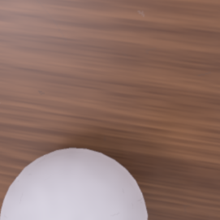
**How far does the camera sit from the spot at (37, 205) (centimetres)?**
14.1 centimetres.

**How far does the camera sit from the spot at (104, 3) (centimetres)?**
16.5 centimetres.

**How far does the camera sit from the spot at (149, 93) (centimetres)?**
17.3 centimetres.

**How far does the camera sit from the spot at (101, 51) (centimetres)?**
17.1 centimetres.

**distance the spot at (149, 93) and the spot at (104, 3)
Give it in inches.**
1.6 inches.

